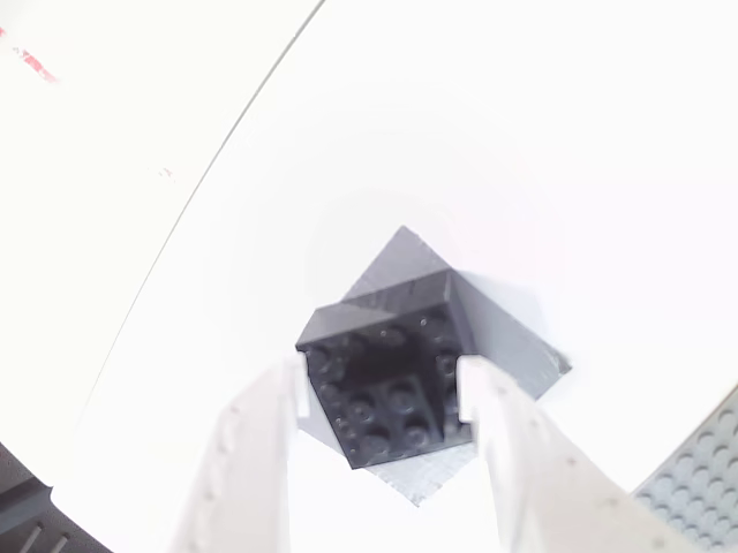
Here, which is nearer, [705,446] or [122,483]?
[705,446]

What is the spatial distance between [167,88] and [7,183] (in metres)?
0.06

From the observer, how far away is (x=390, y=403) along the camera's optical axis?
4.70 inches

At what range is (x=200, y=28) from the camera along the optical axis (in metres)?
0.12

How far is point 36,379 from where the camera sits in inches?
6.18

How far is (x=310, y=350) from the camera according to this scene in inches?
4.81

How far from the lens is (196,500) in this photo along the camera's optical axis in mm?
70

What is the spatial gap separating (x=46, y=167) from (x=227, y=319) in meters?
0.07

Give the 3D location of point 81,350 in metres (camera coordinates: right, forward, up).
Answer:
(-0.090, 0.152, -0.027)

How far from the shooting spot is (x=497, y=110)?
0.411 feet

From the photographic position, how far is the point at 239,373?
0.15 meters

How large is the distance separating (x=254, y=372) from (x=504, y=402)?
7.3 centimetres

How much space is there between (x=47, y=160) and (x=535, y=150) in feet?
0.40

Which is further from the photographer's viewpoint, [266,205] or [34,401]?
[34,401]

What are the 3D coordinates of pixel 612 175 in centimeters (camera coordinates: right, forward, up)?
(4.4, 12.7, 1.6)

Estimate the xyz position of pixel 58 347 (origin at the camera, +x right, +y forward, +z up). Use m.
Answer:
(-0.099, 0.152, -0.027)

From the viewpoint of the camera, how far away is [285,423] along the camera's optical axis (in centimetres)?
9.0

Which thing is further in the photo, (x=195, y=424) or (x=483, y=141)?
(x=195, y=424)

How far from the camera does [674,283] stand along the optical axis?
0.433 ft

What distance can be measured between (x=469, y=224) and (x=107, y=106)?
0.09m

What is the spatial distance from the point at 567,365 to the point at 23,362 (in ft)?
0.51
